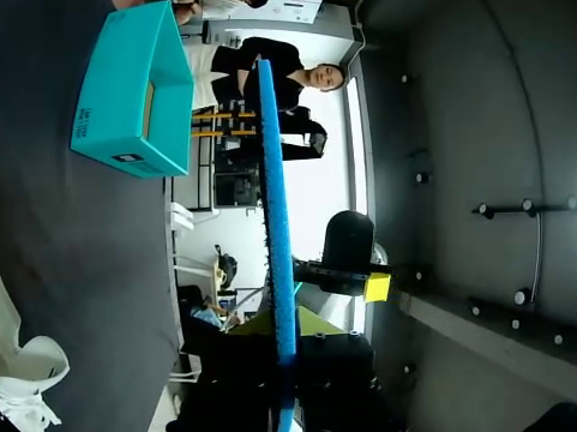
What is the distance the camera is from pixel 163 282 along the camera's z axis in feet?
2.607

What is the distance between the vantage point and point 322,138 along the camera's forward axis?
2370 mm

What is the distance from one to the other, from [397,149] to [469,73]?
59.40 inches

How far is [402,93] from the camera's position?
320.3 centimetres

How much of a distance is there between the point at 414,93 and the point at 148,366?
389.9cm

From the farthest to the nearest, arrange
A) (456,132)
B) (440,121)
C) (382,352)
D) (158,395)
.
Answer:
(382,352) > (440,121) > (456,132) > (158,395)

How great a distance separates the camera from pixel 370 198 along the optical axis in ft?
10.213

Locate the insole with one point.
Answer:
(275,243)

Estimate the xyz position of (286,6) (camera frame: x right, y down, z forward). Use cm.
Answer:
(-3.5, -248.0, 225.1)

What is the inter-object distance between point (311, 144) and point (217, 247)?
5.256 feet

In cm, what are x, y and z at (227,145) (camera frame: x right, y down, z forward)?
(-66.2, -75.6, 261.4)

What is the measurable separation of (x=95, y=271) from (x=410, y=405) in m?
4.348

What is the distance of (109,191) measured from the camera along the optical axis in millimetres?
442

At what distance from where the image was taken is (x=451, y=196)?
2.517 metres

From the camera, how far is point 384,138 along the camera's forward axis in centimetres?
318.1

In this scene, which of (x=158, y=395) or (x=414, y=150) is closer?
(x=158, y=395)

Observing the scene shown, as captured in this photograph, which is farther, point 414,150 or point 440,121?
point 414,150

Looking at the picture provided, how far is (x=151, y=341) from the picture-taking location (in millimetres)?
595
